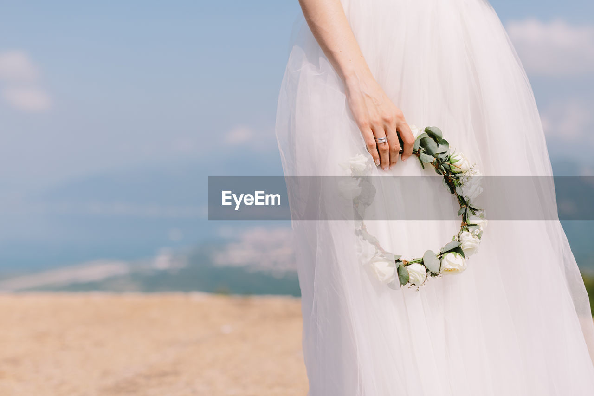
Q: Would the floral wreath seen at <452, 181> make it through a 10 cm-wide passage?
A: Nope.
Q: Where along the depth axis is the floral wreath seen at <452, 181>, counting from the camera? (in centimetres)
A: 113.8
